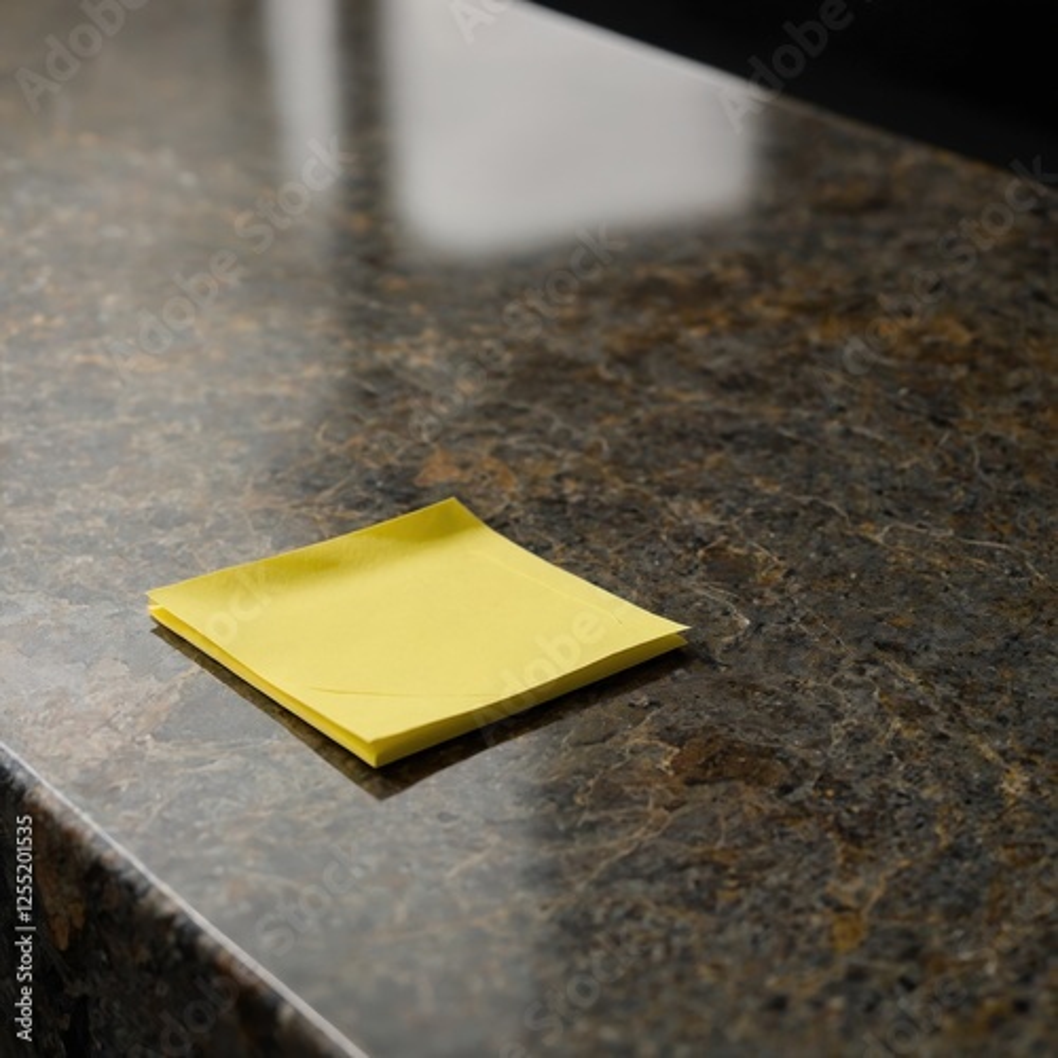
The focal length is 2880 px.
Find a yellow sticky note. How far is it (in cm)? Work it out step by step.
Position in the image: (411, 631)
Edges: (153, 614), (682, 631)
Span in pixels = sqrt((682 - 153)^2 + (631 - 614)^2) = 529 px
True span: about 10.5 cm
Distance = focal length * true span / span in pixels = 2880 * 10.5 / 529 = 57.2 cm
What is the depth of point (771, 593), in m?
0.59
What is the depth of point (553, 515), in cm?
62.3
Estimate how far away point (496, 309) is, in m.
0.72
